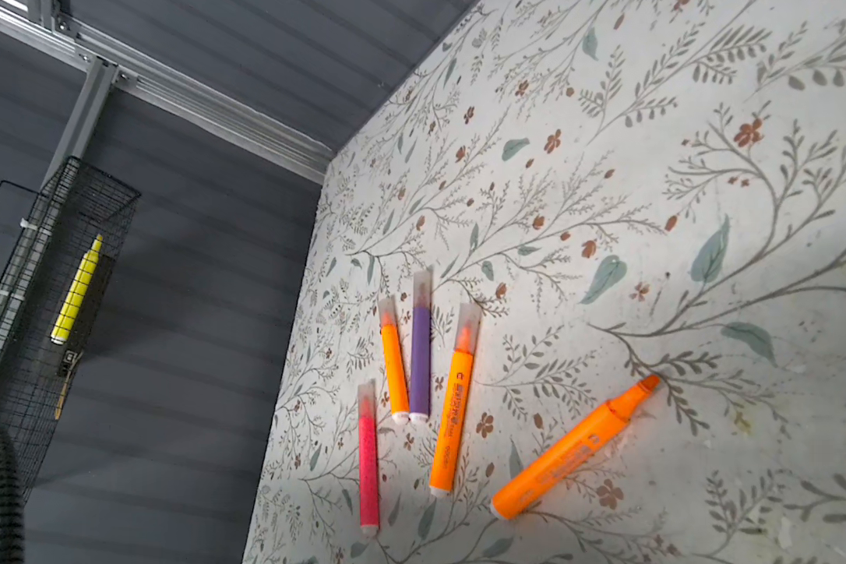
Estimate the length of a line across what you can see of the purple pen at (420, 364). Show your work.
True span ≈ 13.2 cm
Edge pixels: (420, 421), (421, 270)
Span in pixels = √((421 - 420)² + (421 - 270)²) = 151 px
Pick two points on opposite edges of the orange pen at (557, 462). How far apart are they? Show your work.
True span ≈ 11.9 cm
Edge pixels: (497, 514), (659, 377)
Span in pixels = √((659 - 497)² + (514 - 377)²) = 212 px
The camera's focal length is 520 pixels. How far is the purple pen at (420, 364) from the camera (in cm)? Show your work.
Distance = focal length × true span / span in pixels = 520 × 13.2 / 151 = 45.5 cm
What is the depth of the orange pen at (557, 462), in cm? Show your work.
Distance = focal length × true span / span in pixels = 520 × 11.9 / 212 = 29.2 cm
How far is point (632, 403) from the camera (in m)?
0.262
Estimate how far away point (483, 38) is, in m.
0.532
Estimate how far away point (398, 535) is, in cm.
41.5
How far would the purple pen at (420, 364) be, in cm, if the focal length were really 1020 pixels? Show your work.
Distance = focal length × true span / span in pixels = 1020 × 13.2 / 151 = 89.2 cm
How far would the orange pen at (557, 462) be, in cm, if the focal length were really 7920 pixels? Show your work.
Distance = focal length × true span / span in pixels = 7920 × 11.9 / 212 = 444.6 cm
